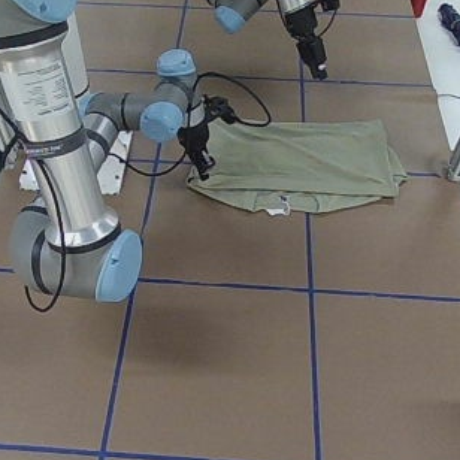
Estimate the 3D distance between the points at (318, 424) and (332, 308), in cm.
27.7
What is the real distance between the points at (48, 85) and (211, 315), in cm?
62.5
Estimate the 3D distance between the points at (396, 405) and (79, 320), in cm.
67.1
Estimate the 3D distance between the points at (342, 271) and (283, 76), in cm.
76.0
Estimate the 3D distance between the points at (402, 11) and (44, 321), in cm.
165.9
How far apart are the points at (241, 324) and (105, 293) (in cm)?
40.2
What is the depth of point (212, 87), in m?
1.674
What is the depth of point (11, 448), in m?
1.024
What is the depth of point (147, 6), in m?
1.948
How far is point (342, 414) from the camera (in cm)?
106.5
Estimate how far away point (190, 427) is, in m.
1.047
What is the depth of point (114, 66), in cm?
172.7
